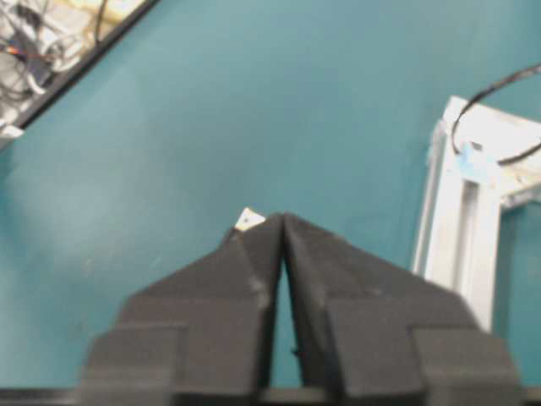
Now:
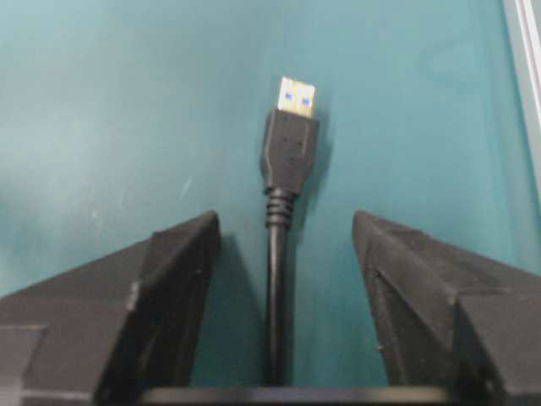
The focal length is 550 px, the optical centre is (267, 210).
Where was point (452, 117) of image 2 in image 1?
hidden
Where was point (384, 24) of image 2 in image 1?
[307, 215]
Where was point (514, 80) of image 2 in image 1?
hidden
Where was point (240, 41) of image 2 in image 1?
[209, 199]
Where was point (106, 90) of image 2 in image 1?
[111, 207]
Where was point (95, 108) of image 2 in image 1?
[99, 216]
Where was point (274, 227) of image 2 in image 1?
hidden
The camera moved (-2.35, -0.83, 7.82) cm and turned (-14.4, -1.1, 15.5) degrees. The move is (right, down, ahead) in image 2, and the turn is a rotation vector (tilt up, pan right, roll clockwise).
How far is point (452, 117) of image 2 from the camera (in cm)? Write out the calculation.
In image 1: hidden, so can't triangulate
Estimated depth ≈ 17.1 cm
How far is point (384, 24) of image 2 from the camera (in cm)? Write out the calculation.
In image 1: (307, 215)
Lens distortion: small
With the camera's turn undone = (307, 215) rotated by (14.4, 1.1, -15.5) degrees = (300, 63)
Parallax in x = 300 − 384 = -84 px
Pixels from centre = 300 − 267 = 33 px
Depth = (focal length × move right − pixels from centre × move ahead) ÷ parallax = (550 × (-2.35) − 33 × 7.82) ÷ (-84) = (-1292.5 − 258.06) ÷ (-84) = -1550.56 ÷ (-84) = 18.5 cm
